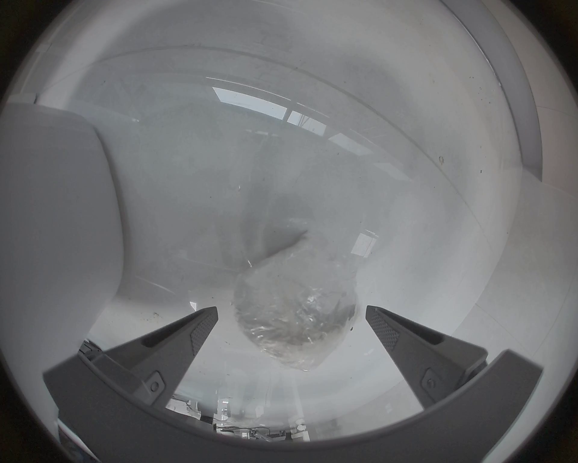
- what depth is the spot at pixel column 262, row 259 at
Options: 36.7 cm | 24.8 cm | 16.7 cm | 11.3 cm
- 11.3 cm
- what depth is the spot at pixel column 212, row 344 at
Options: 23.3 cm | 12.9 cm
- 12.9 cm
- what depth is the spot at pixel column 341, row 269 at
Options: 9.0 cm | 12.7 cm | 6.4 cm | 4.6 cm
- 12.7 cm
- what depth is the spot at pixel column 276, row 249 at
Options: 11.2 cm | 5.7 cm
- 11.2 cm
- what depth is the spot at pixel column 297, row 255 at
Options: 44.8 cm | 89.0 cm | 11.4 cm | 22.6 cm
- 11.4 cm
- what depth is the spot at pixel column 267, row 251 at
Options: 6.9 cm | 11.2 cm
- 11.2 cm
